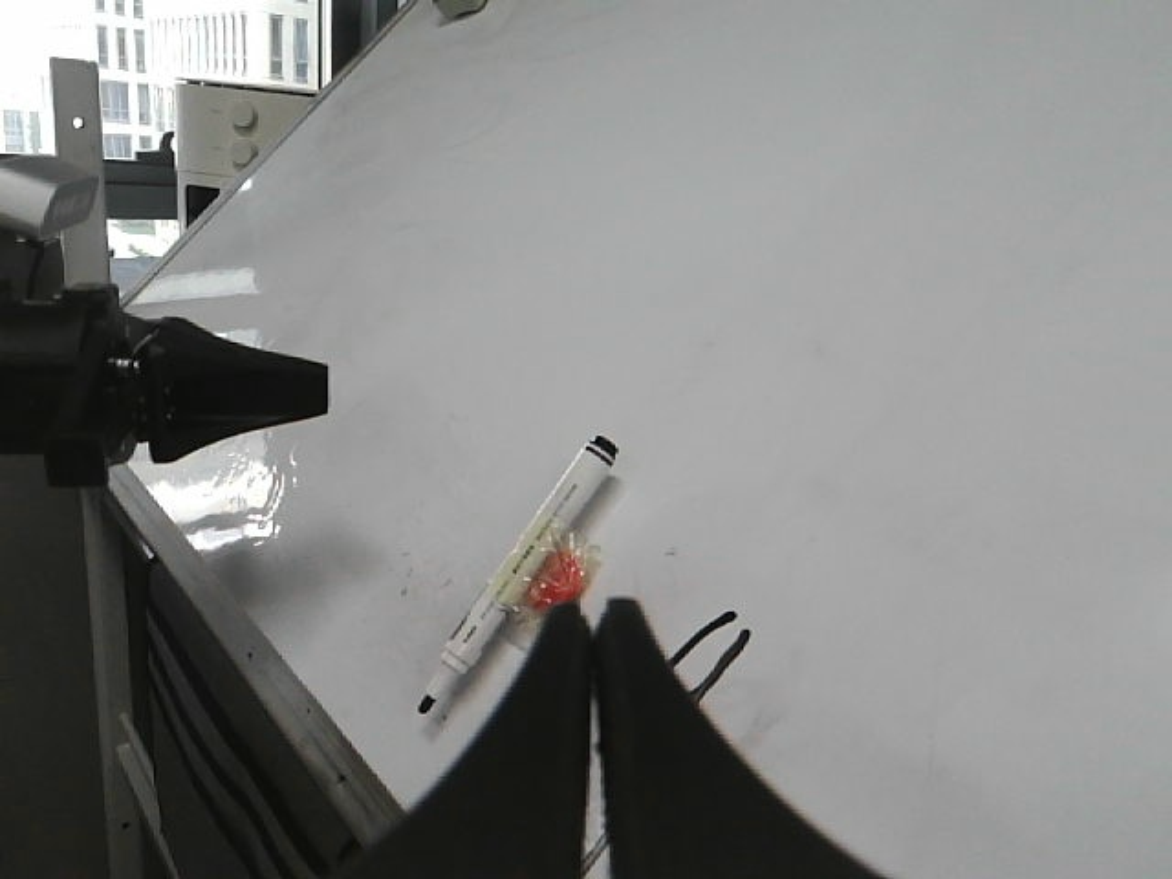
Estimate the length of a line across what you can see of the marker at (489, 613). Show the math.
Real span: about 14.2 cm
Opposite edges: (420, 713), (609, 441)
Span in pixels = sqrt((609 - 420)^2 + (713 - 441)^2) = 331 px
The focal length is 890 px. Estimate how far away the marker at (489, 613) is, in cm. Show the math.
Depth = focal length * real span / span in pixels = 890 * 14.2 / 331 = 38.2 cm
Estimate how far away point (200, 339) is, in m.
0.363
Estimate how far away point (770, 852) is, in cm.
6.2
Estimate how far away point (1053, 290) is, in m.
0.348
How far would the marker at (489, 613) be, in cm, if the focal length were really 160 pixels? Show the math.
Depth = focal length * real span / span in pixels = 160 * 14.2 / 331 = 6.9 cm
